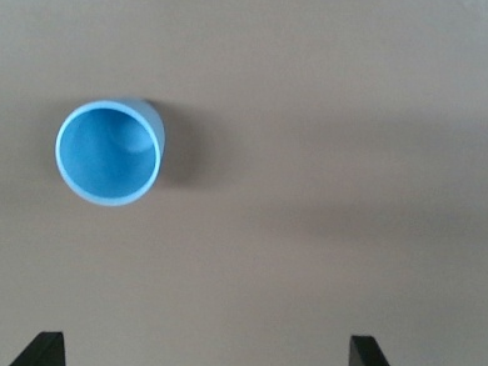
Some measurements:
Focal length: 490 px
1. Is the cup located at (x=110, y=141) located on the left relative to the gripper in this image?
Yes
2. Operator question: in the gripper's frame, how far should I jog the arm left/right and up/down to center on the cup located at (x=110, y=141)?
11.1 centimeters left, 5.1 centimeters up.
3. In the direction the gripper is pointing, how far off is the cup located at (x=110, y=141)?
30.1 centimeters forward.
